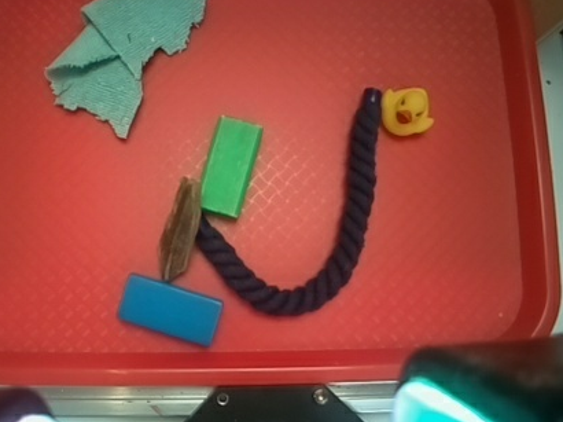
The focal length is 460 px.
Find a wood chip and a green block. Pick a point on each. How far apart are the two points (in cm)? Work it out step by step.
Wood chip: pixel (179, 228), depth ≈ 28.4 cm
Green block: pixel (231, 165), depth ≈ 28.9 cm
Difference across the image ≈ 5.2 cm
Depth difference = 28.9 - 28.4 = 0.5 cm
Total distance = √(difference across the image² + depth difference²) = √(5.2² + 0.5²) = 5.2 cm
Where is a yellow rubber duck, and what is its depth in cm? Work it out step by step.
Position in the image: (408, 110)
Edges: (407, 88), (407, 136)
Size in pixels = 136 - 88 = 48 px
Actual size ≈ 3.0 cm
Distance = focal length · actual size / size in pixels = 460 · 3.0 / 48 = 28.8 cm
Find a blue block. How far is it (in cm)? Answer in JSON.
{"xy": [170, 309], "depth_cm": 28.1}
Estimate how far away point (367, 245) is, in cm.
29.5
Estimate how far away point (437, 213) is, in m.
0.297
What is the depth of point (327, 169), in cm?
29.8
